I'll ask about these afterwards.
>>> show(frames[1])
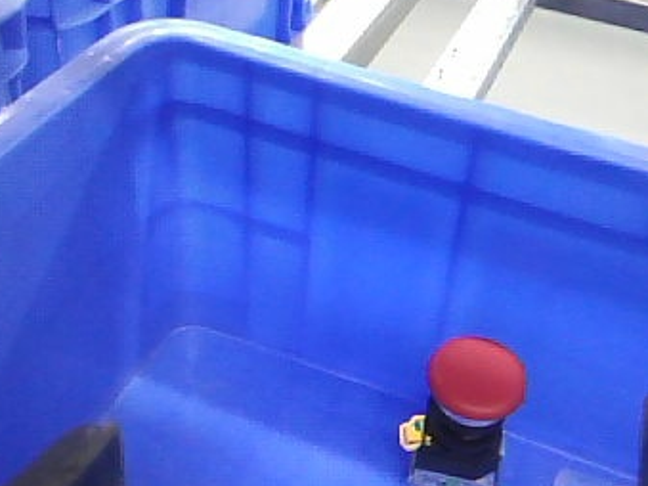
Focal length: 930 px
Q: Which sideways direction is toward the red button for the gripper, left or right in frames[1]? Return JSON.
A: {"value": "right"}
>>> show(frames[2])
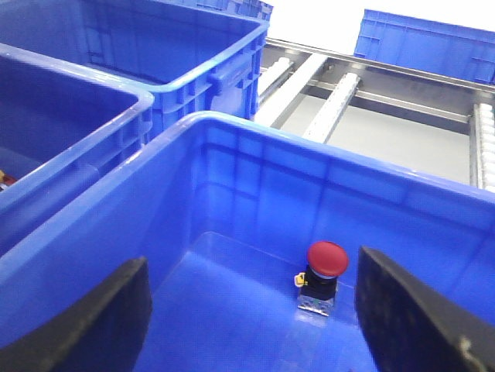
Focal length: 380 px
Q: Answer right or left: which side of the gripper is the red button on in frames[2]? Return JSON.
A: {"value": "right"}
